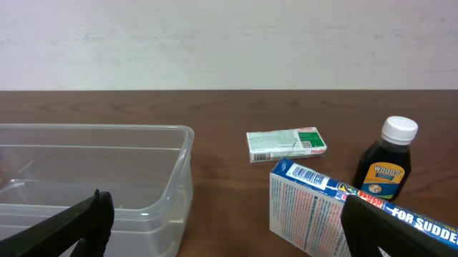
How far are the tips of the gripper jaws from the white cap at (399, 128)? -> 236 mm.
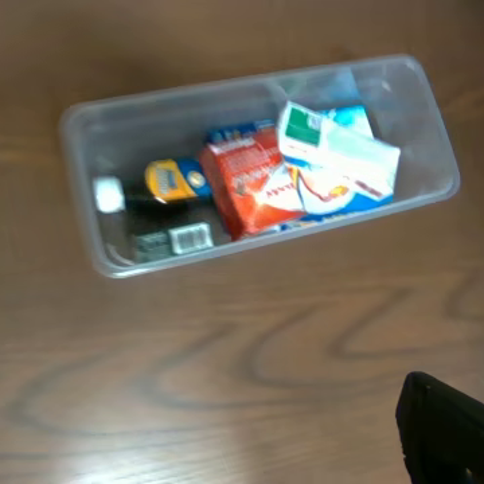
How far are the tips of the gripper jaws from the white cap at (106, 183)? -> 317 mm.
